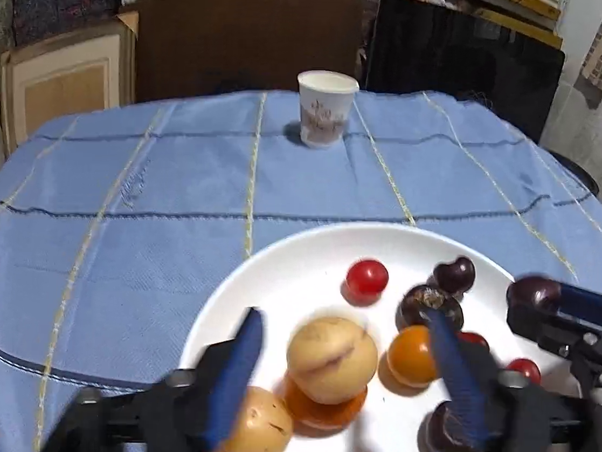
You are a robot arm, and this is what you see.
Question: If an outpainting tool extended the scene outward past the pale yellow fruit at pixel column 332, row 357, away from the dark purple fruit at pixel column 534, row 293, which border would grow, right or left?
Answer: Left

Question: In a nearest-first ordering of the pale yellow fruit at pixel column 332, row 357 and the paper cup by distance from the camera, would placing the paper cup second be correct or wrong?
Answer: Correct

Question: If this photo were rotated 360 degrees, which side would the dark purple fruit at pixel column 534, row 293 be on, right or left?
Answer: Right

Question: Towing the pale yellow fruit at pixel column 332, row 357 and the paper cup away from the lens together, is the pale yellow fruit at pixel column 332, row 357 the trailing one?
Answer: Yes

